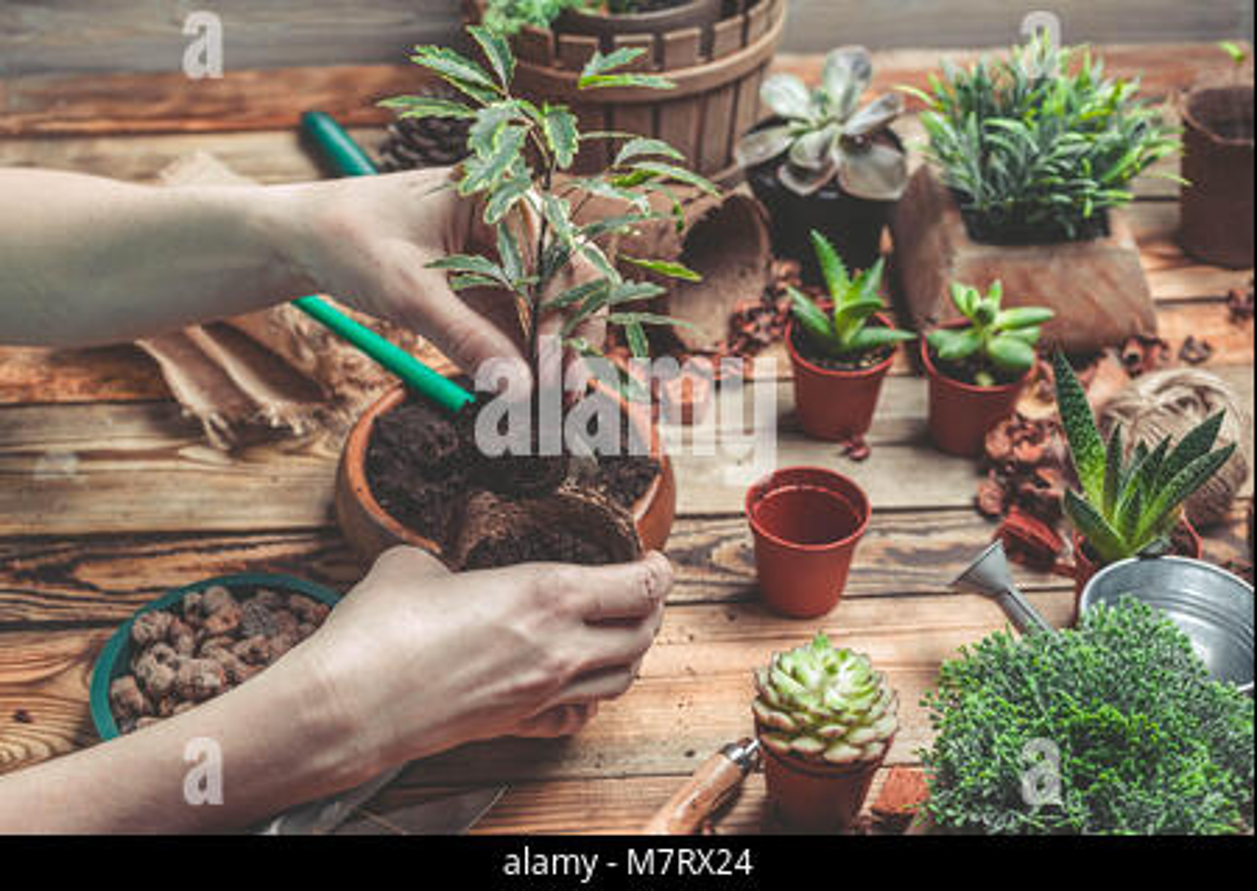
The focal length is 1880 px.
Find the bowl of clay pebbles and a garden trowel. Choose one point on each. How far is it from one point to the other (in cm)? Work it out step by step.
Bowl of clay pebbles: at (199, 646), depth: about 86.9 cm
Garden trowel: at (392, 822), depth: about 81.6 cm
Gap in the image plane: about 11.9 cm
Depth gap = 86.9 - 81.6 = 5.3 cm
Total distance = sqrt(gap in the image plane^2 + depth gap^2) = sqrt(11.9^2 + 5.3^2) = 13.0 cm
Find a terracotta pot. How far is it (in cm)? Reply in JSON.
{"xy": [395, 532], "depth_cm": 88.6}
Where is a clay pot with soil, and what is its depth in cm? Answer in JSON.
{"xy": [487, 495], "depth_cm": 83.9}
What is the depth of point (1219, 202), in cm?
113.7
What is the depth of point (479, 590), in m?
0.786
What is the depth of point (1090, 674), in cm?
74.2
